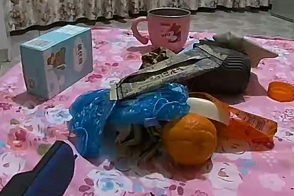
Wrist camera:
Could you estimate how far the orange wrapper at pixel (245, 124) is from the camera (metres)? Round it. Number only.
0.28
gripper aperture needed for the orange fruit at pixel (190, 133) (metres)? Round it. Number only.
0.05
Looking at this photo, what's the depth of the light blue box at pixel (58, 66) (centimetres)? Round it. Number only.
35
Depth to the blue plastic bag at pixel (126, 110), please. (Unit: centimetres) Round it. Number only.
25
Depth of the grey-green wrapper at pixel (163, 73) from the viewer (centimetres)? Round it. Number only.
30
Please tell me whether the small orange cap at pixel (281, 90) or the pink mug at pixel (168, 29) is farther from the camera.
pink mug
